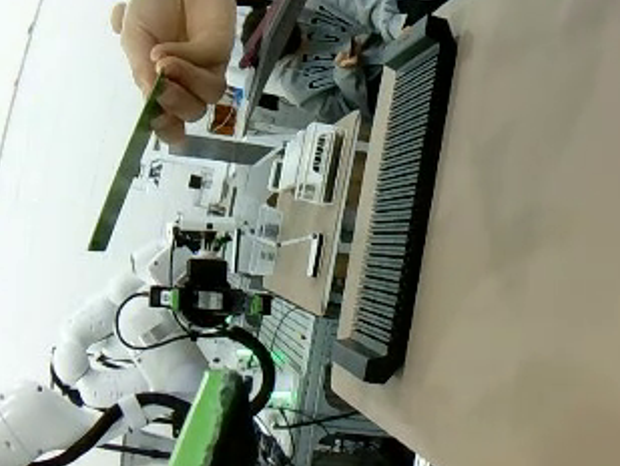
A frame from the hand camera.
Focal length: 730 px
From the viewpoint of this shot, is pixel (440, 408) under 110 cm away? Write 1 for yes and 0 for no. 1
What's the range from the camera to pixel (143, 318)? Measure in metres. The distance between the lens and pixel (143, 318) is 0.978 m.
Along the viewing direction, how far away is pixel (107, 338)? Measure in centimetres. From where the picture was taken, pixel (107, 338) is about 225.9 cm away.
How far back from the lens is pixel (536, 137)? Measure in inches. Relative to the camera, pixel (536, 137) sits at a depth of 25.7 in.
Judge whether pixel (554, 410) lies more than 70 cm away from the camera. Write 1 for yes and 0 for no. 0
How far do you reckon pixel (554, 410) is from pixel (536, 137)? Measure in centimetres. Straight-line distance, pixel (554, 410) to pixel (536, 137): 26.0 cm.
